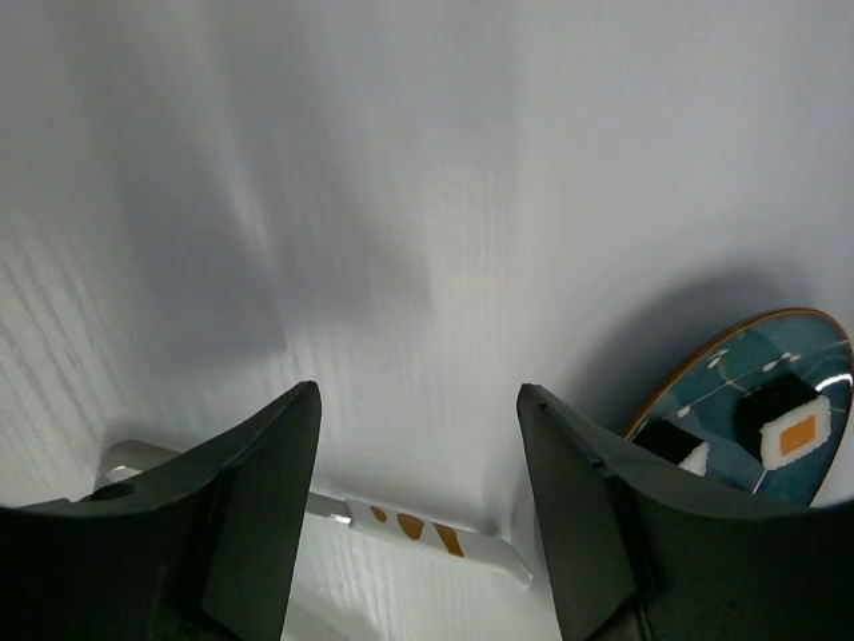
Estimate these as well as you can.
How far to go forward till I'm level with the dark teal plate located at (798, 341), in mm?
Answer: 82 mm
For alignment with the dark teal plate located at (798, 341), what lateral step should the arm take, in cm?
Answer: Right by 18.8 cm
